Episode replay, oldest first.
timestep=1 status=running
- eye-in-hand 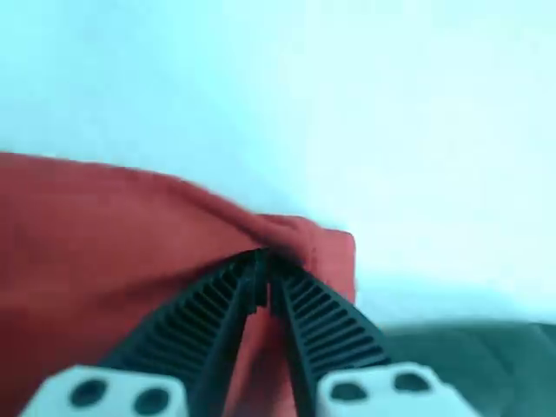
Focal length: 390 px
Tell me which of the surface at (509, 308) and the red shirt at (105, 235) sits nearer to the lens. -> Checking the surface at (509, 308) against the red shirt at (105, 235), the one with less depth is the red shirt at (105, 235).
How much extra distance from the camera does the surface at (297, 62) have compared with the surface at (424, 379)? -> In this image, the surface at (297, 62) is behind the surface at (424, 379) by roughly 4.9 centimeters.
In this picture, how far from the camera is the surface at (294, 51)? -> In this image, the depth of the surface at (294, 51) is roughly 12.5 centimeters.
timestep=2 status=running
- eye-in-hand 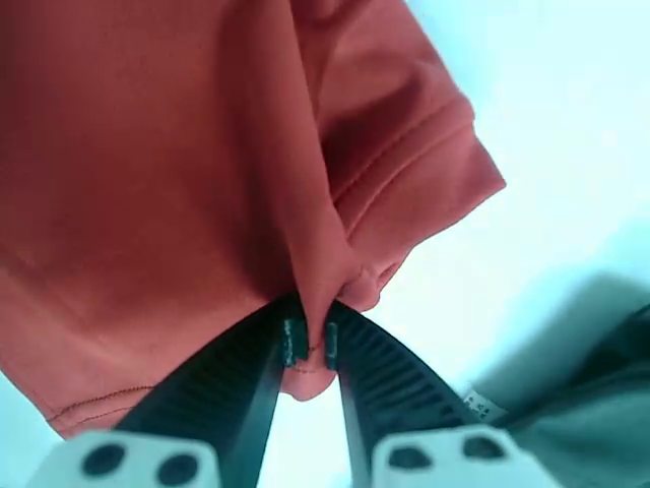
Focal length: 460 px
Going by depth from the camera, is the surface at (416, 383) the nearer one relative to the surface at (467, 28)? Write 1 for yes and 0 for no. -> 1
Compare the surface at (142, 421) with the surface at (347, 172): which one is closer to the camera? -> Between the surface at (142, 421) and the surface at (347, 172), the one closer to the camera is the surface at (142, 421).
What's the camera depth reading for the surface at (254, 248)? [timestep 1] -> The distance between the camera and the surface at (254, 248) comes out to 12.5 centimeters.
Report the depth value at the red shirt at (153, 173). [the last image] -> The camera sees the red shirt at (153, 173) at a depth of 13.1 centimeters.
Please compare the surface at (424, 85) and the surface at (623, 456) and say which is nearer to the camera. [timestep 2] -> When the surface at (424, 85) and the surface at (623, 456) are compared by distance to the camera, the closer is the surface at (424, 85).
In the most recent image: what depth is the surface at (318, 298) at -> The camera sees the surface at (318, 298) at a depth of 12.7 centimeters.
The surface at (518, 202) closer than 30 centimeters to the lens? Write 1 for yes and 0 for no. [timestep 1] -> 1
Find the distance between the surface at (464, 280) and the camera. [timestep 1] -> From where the picture was taken, the surface at (464, 280) is about 14.0 centimeters away.
